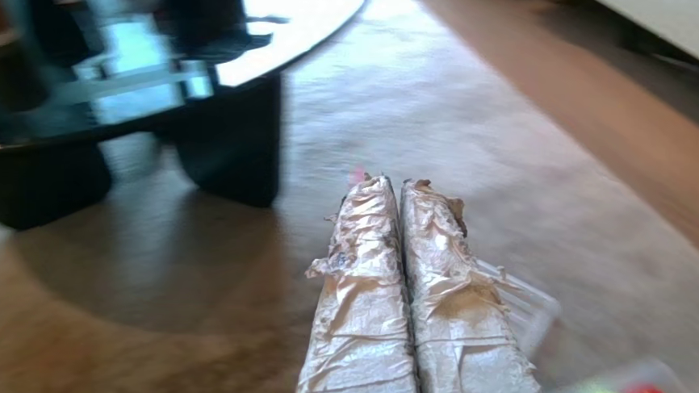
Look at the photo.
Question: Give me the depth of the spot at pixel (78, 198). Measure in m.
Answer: 1.115

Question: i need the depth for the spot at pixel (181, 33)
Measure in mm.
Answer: 740

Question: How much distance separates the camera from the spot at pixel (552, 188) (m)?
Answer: 1.137

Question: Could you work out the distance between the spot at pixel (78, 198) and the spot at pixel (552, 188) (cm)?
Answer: 102.4

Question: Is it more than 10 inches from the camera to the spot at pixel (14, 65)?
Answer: yes

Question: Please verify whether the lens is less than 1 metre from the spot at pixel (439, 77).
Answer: no

